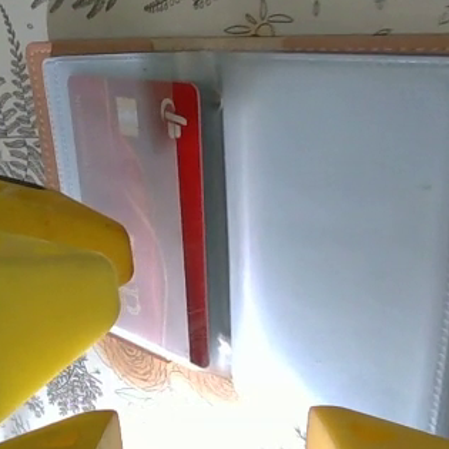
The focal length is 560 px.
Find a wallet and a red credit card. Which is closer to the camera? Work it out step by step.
Wallet: at (392, 160), depth ≈ 11.4 cm
Red credit card: at (136, 127), depth ≈ 15.8 cm
Compare the depths: 11.4 < 15.8
Answer: wallet
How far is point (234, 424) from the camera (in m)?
0.19
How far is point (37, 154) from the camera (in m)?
0.21
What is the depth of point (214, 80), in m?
0.14
